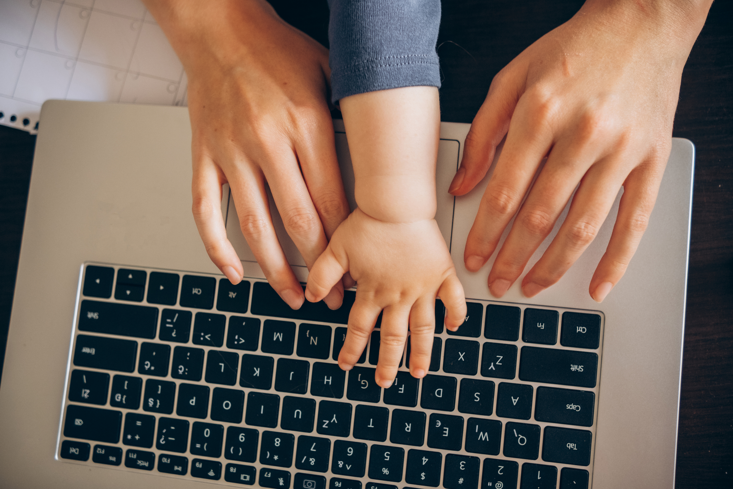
**Question:** Say the depth of the black keyboard key near <305, 311>.
1) 0.449 m
2) 0.249 m
**Answer:** 2

**Question:** Need to know how long the shift key near <558, 366> is before moving on.
1) 0.085 m
2) 0.039 m
3) 0.183 m
4) 0.018 m
**Answer:** 2

**Question:** How far away from the viewer does the shift key near <558, 366> sit?
1) 1.152 m
2) 0.239 m
3) 2.532 m
4) 0.524 m
**Answer:** 2

